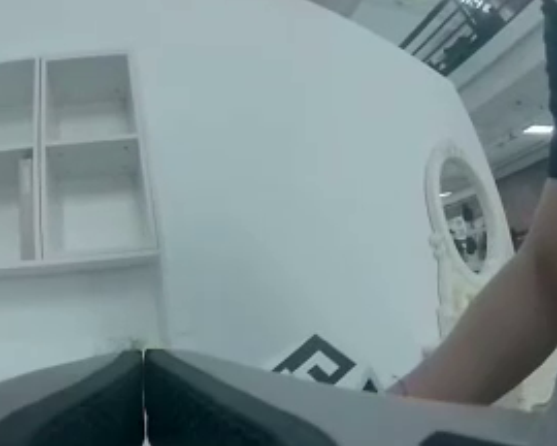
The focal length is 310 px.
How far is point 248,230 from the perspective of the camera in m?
1.12

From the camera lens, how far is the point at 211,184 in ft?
3.59

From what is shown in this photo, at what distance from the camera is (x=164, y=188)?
1006 millimetres

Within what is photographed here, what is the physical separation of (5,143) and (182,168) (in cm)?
65.4

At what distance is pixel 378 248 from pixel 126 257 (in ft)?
3.42

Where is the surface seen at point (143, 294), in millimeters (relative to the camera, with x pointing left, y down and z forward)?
(394, 226, 881)

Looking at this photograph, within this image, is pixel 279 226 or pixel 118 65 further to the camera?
pixel 279 226

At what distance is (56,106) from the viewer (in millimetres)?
818

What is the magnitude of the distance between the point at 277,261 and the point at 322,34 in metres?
1.26

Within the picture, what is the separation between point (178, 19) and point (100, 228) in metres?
1.04

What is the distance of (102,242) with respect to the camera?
864mm

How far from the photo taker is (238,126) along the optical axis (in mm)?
1209

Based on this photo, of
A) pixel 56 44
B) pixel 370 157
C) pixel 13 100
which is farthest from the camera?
pixel 370 157

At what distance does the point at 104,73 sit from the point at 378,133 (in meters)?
1.26

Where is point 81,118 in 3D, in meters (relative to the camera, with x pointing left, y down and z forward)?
(0.666, -0.381, 0.910)

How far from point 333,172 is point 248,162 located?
1.246ft

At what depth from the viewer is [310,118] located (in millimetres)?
1394

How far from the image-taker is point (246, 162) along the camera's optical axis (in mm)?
1185

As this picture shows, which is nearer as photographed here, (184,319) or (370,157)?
(184,319)

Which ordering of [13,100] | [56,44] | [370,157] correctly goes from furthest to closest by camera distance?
[370,157]
[56,44]
[13,100]

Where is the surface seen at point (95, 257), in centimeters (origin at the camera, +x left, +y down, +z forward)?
(40.3, 8.5, 62.3)

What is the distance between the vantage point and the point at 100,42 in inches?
40.24
